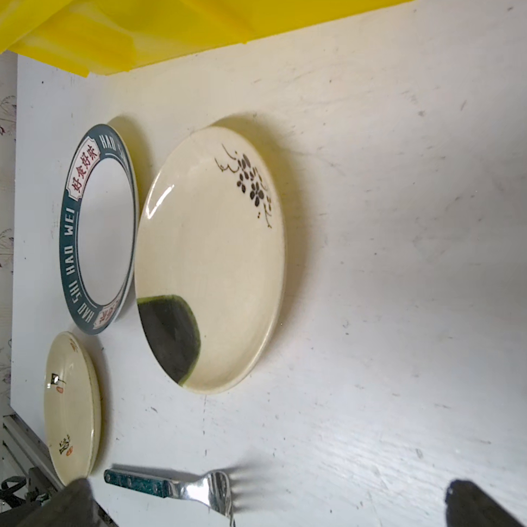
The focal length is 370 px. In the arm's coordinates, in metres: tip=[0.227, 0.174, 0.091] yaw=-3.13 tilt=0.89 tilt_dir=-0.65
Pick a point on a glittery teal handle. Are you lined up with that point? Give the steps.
Glittery teal handle: at (143, 483)
Spot straight below the gripper: (400, 423)
Offset right in the image ≈ -0.204 m
Offset up in the image ≈ -0.085 m
Image right, in the arm's axes = (cos(yaw), sin(yaw)) = (cos(-3.13), sin(-3.13)) = (-1.000, -0.012)
Image up, in the arm's axes = (-sin(yaw), cos(yaw)) = (0.012, -1.000)
Move = offset right × image right + offset up × image up = -0.204 × (-1.000, -0.012) + (-0.085) × (0.012, -1.000) = (0.203, 0.087) m
New position = tip + move = (0.227, 0.174) + (0.203, 0.087) = (0.430, 0.261) m
Distance to move = √(0.203² + 0.087²) = 0.221 m
Lined up (within 0.02 m)? 0.221 ≥ 0.02, so no
